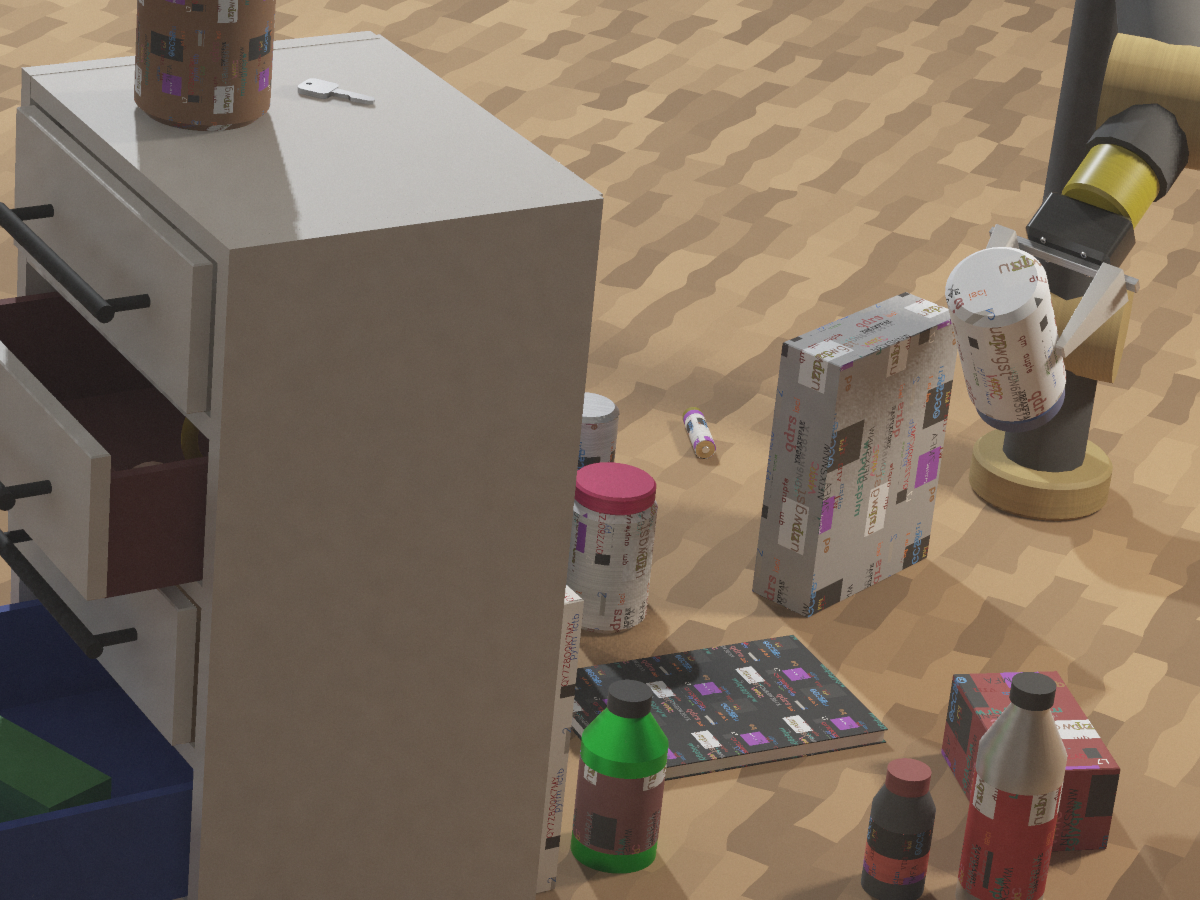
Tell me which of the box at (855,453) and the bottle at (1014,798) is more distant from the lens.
box

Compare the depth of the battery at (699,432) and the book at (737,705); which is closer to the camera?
book

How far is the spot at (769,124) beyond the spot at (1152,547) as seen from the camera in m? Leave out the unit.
0.82

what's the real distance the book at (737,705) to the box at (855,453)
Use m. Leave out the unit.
0.24

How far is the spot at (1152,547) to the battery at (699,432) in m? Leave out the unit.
0.39

